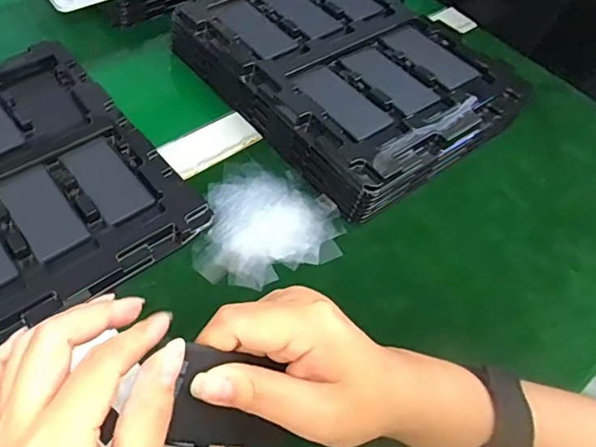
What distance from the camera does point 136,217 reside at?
382 millimetres

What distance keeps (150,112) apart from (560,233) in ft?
1.413

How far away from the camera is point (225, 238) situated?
0.401m

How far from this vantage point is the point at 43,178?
0.386m

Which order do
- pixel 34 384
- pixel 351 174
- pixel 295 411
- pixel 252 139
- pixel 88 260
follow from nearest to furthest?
pixel 34 384
pixel 295 411
pixel 88 260
pixel 351 174
pixel 252 139

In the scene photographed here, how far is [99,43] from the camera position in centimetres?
54.5

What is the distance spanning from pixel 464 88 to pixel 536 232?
0.451 ft

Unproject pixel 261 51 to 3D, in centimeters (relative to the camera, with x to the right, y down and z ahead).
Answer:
(-3.6, -16.1, 46.9)

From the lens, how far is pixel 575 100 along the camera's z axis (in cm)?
58.6

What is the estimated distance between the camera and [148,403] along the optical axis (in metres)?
0.194

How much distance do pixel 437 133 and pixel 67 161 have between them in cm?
30.8

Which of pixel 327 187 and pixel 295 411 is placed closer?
pixel 295 411

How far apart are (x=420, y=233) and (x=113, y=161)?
0.262m

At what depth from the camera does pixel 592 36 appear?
59.2cm

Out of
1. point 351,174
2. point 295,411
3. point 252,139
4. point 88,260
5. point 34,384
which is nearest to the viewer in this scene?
point 34,384

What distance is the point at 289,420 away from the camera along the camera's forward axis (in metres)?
0.229

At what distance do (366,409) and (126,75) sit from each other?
0.476 meters

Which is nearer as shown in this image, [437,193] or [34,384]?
[34,384]

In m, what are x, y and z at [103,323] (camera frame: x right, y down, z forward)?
(-0.089, 0.046, 0.222)

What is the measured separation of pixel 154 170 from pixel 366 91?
0.199 metres

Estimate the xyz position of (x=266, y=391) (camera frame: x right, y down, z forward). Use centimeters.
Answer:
(-1.5, 7.3, 22.6)

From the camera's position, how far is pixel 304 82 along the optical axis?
0.451 m

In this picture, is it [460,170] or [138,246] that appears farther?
[460,170]
